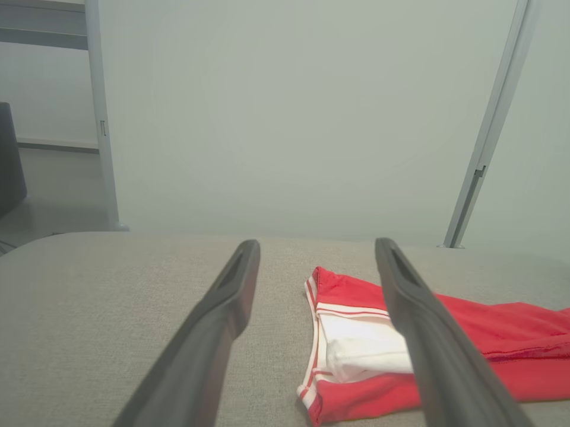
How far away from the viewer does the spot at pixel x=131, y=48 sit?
That's 66.9 centimetres.
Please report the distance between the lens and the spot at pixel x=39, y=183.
Close to 193.5 centimetres.
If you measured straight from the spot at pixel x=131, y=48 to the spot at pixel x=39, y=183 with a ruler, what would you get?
About 173.3 centimetres, straight-line.
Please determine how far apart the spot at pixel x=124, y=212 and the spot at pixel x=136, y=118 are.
It's about 24.2 centimetres.
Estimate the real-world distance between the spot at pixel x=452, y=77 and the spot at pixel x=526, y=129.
Just about 29.1 centimetres.
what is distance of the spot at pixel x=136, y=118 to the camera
Depth: 71.8 centimetres.
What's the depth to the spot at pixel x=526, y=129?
I'd estimate 75.4 centimetres.
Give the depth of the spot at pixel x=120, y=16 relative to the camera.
64.7 centimetres or so.
